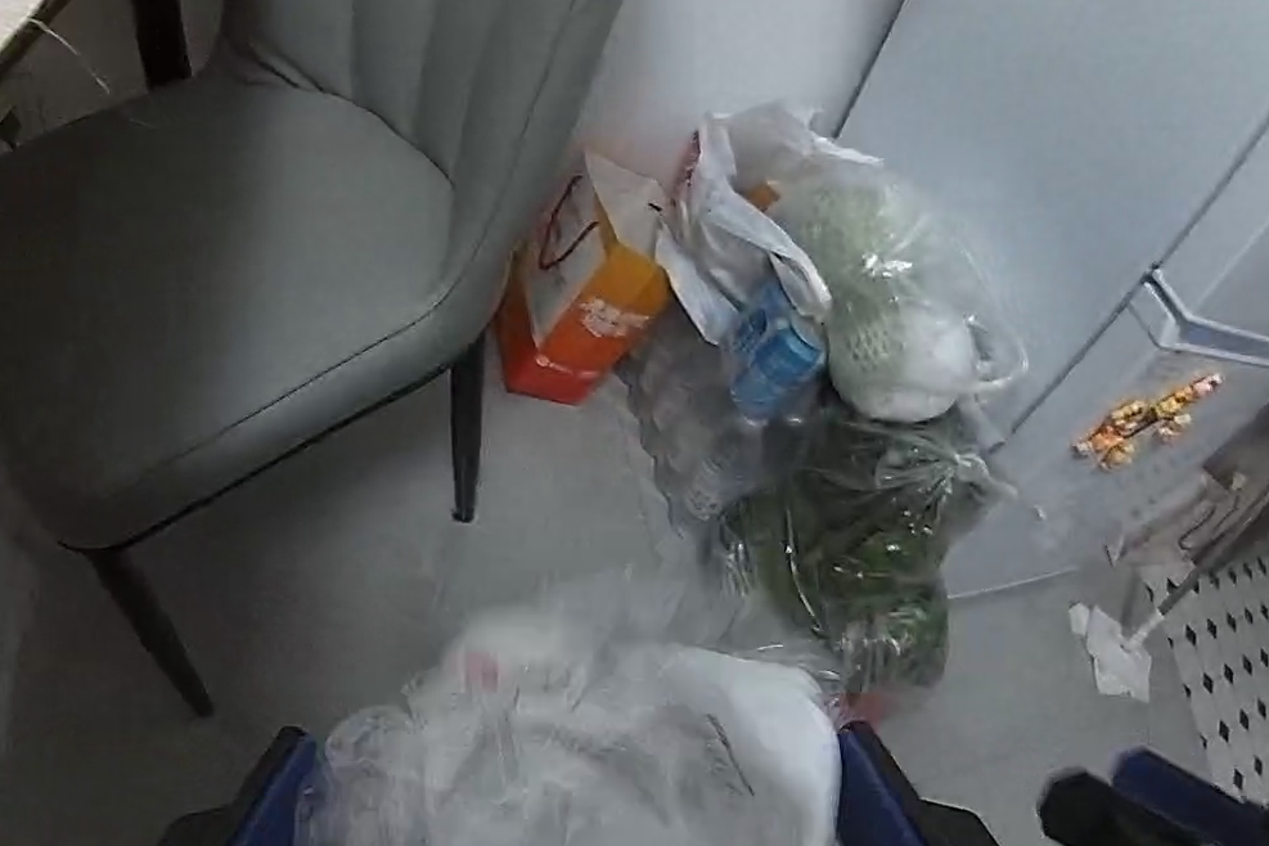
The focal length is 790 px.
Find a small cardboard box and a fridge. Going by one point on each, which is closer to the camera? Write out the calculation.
Small cardboard box: at (589, 288), depth ~ 88.1 cm
Fridge: at (1133, 91), depth ~ 49.3 cm
Depths: 49.3 < 88.1
Closer: fridge
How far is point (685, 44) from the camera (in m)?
0.809
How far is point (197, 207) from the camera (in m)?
0.517
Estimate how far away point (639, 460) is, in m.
1.053
